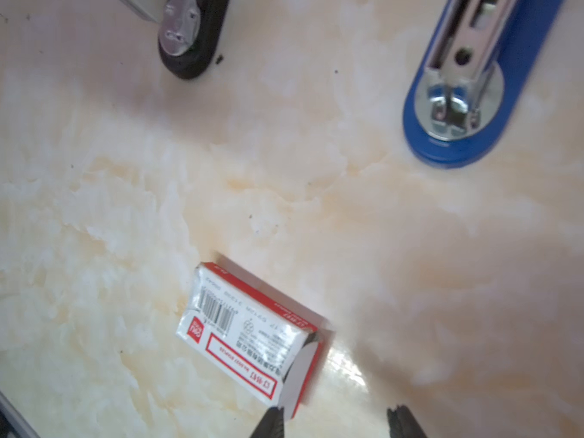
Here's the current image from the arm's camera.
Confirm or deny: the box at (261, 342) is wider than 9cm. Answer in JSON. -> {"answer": false}
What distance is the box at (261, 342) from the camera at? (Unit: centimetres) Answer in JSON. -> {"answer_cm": 13.2}
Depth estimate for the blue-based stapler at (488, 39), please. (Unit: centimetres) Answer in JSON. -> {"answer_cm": 8.2}
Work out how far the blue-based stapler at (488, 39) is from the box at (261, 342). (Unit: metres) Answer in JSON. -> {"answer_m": 0.131}
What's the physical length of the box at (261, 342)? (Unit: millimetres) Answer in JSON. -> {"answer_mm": 72}
